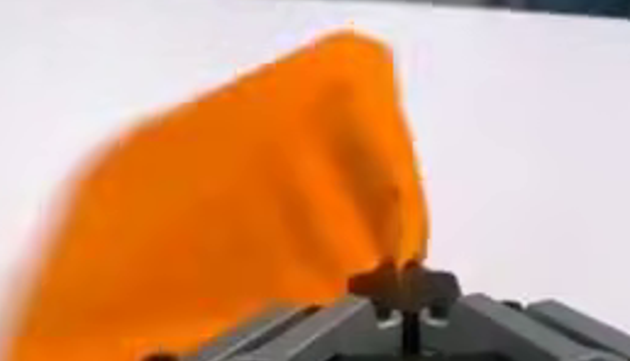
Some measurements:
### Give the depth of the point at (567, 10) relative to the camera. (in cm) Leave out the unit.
186.0

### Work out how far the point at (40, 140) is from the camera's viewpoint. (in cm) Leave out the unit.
48.1

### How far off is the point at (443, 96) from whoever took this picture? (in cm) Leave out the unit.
56.1

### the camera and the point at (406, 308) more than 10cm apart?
Yes

